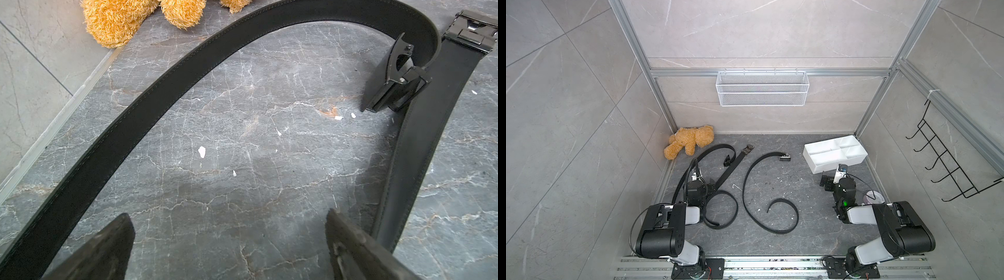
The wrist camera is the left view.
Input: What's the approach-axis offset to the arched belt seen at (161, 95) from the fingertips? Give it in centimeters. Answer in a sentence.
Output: The forward offset of the arched belt seen at (161, 95) from the gripper's fingertips along the gripper's pointing direction is 12.5 cm.
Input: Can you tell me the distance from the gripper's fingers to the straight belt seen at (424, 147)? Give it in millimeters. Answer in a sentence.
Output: The straight-line distance between the gripper tips and the straight belt seen at (424, 147) is 170 mm.
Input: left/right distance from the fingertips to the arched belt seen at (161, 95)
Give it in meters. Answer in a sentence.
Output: The left/right gap between the gripper fingers and the arched belt seen at (161, 95) measures 0.068 m left.
